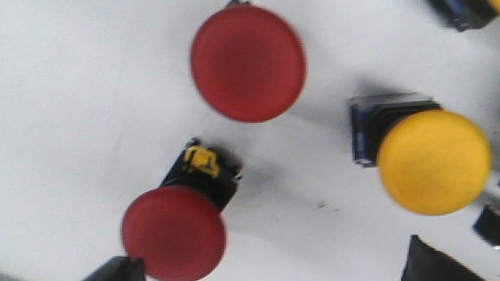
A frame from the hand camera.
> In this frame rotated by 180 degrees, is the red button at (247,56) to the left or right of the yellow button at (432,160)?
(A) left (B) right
B
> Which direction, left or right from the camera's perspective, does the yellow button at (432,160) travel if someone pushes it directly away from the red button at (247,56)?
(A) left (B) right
B
